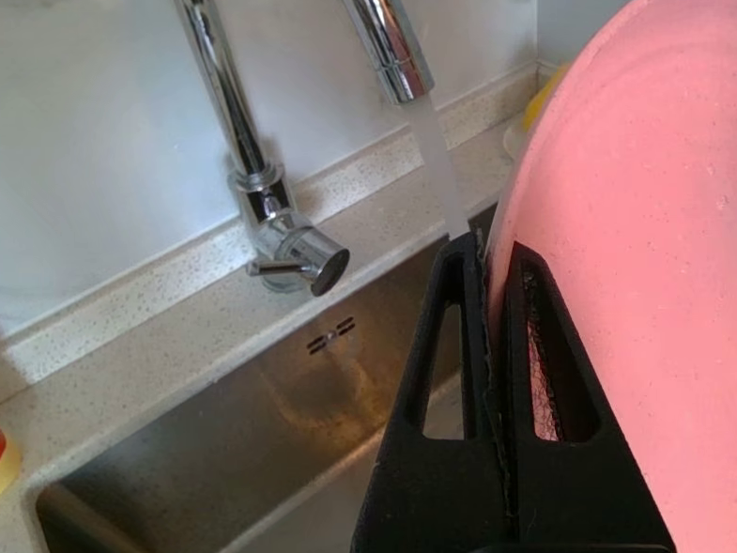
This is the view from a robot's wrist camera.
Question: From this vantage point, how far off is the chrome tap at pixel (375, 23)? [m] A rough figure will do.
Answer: 0.28 metres

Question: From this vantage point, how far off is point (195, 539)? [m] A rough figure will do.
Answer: 0.56 metres

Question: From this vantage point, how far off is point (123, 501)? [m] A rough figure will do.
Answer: 0.50 metres

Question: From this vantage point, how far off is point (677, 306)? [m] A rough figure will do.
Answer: 0.17 metres

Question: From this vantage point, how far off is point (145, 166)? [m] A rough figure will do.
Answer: 0.48 metres

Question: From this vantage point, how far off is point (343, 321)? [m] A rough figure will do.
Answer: 0.55 metres

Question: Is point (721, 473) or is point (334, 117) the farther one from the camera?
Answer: point (334, 117)

